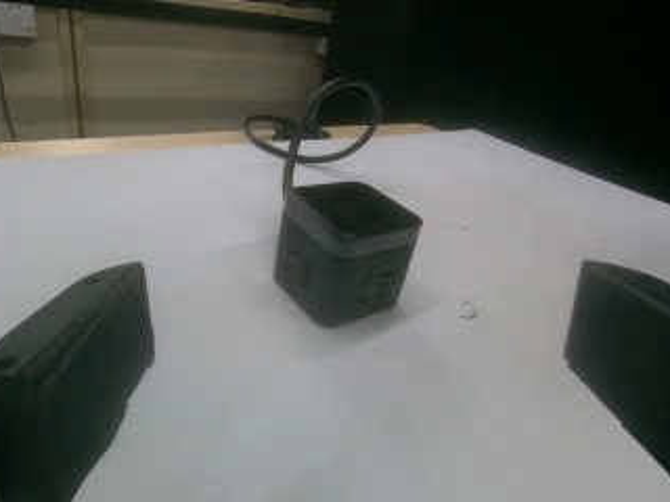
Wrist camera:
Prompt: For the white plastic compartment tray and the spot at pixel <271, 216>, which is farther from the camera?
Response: I can't spot any white plastic compartment tray.

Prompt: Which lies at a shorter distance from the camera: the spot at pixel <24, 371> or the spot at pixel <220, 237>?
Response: The spot at pixel <24, 371>

